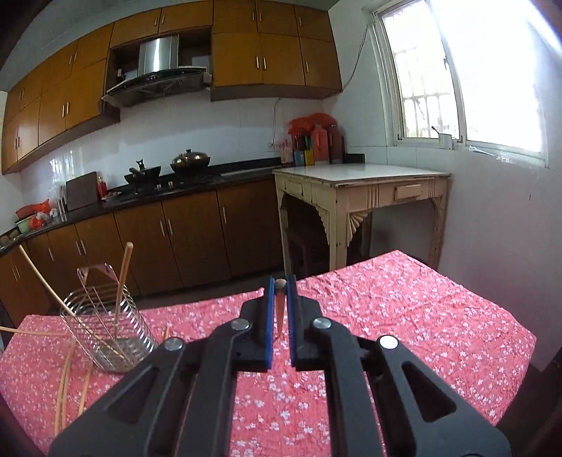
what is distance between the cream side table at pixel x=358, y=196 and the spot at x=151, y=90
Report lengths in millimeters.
1679 mm
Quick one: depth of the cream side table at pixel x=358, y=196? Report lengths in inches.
29.1 in
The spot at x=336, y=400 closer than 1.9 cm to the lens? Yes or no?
no
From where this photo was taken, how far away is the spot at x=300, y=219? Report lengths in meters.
1.488 m
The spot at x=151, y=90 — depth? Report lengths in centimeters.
121.0 cm
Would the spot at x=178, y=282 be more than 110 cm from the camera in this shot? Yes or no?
yes
